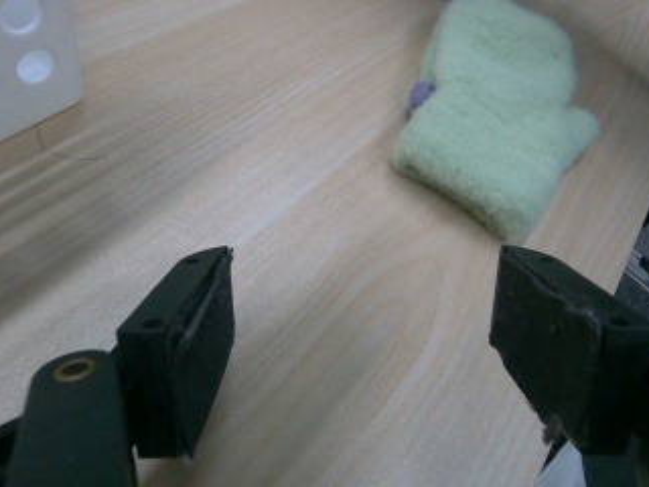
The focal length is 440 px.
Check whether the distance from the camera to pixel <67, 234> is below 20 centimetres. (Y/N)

Y

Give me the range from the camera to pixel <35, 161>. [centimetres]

12.1 centimetres

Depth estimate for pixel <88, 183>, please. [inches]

4.8 inches

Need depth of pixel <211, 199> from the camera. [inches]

5.2 inches

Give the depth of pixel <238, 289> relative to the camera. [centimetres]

12.2 centimetres

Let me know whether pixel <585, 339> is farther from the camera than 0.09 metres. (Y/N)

N

